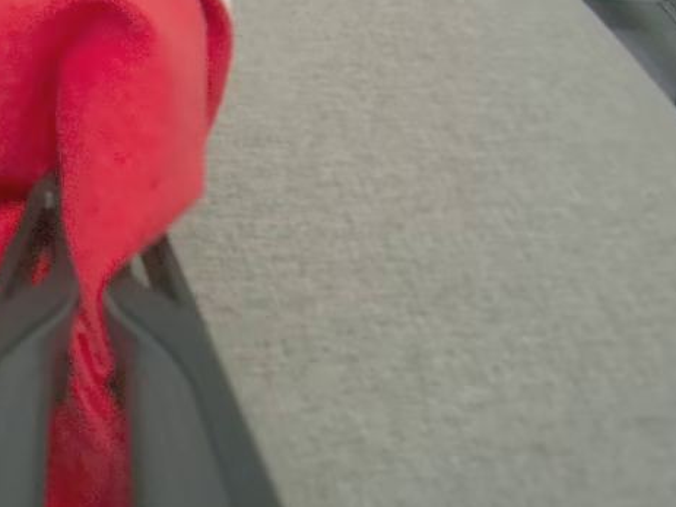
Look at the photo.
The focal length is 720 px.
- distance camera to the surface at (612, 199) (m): 0.221
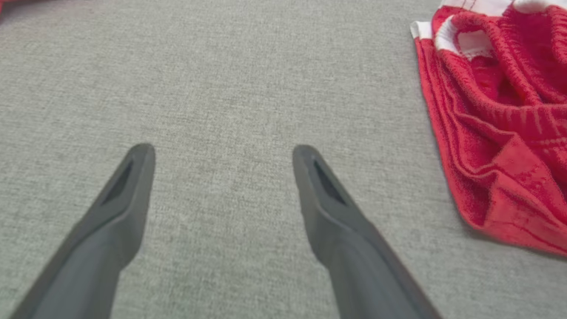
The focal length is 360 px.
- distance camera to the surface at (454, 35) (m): 0.205
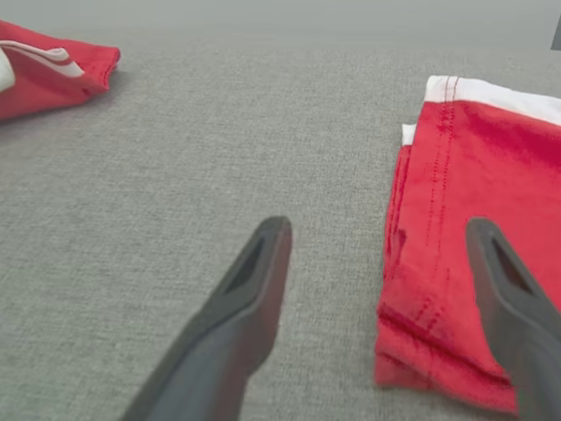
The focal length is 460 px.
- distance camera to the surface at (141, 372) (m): 0.166
